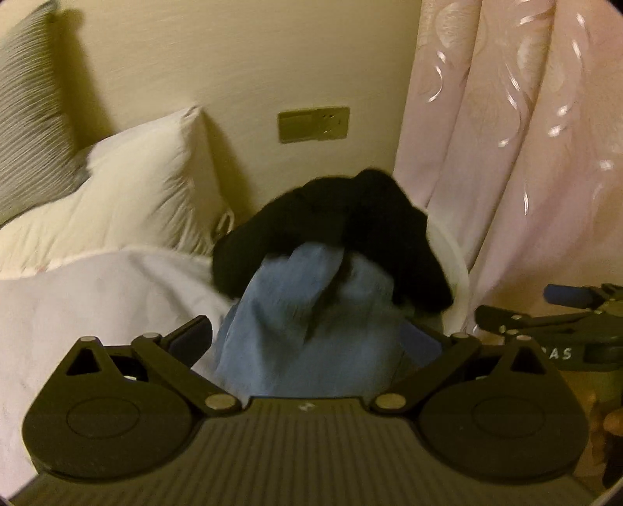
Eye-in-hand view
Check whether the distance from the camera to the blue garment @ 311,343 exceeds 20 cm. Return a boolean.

True

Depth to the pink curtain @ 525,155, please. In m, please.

0.326

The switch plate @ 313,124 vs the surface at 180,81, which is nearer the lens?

surface at 180,81

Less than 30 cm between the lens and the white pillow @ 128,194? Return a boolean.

False

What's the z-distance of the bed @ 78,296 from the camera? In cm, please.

39.3

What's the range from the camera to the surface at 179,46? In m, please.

0.431

